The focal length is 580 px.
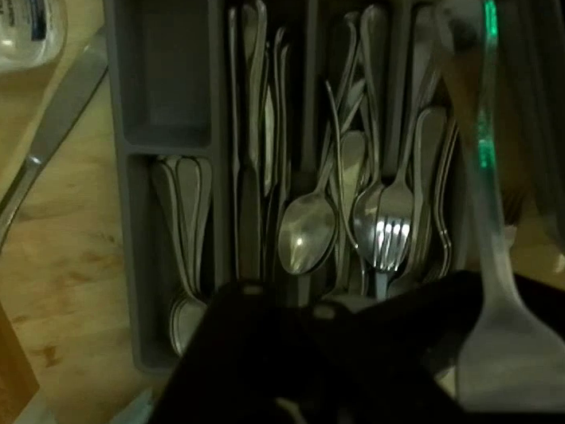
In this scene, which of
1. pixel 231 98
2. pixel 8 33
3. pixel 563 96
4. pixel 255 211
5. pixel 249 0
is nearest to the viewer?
pixel 563 96

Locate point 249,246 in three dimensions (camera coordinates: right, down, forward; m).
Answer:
(-0.025, 0.028, 0.471)

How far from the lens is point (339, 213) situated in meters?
0.448

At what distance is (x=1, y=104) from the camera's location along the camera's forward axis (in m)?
0.468

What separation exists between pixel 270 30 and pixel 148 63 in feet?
0.312

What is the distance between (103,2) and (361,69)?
17.6 cm

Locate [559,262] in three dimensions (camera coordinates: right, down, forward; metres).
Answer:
(0.236, 0.043, 0.475)

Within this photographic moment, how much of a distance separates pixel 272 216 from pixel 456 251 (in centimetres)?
14.7

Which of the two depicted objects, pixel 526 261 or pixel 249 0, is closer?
pixel 249 0

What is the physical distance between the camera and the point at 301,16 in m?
0.406

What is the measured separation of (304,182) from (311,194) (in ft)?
0.034

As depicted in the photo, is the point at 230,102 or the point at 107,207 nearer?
the point at 230,102

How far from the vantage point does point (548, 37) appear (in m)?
0.271

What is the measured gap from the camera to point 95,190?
485 mm

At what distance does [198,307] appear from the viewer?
48.2cm

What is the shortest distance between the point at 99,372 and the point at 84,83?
25.6 cm

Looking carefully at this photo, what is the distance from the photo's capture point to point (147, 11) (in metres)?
0.429

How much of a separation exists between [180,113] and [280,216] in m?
0.108

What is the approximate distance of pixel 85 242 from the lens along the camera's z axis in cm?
50.2

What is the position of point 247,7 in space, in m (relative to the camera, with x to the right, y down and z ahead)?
(-0.023, -0.138, 0.401)

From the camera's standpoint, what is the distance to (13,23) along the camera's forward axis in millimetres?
369

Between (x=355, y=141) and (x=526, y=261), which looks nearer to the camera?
(x=355, y=141)

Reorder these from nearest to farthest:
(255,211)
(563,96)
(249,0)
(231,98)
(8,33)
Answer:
(563,96), (8,33), (249,0), (231,98), (255,211)
